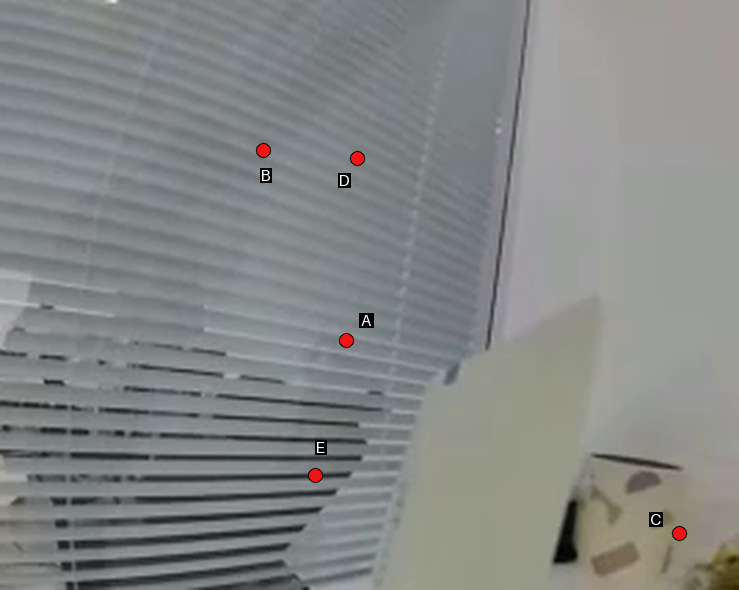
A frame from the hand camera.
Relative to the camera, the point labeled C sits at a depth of fifty centimetres.
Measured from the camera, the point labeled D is fifty-seven centimetres away.
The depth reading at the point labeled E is forty-nine centimetres.
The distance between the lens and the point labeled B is fifty-one centimetres.
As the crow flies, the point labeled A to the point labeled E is eighteen centimetres.
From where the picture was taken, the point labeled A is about fifty-four centimetres away.
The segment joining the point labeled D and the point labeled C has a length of seventy-nine centimetres.
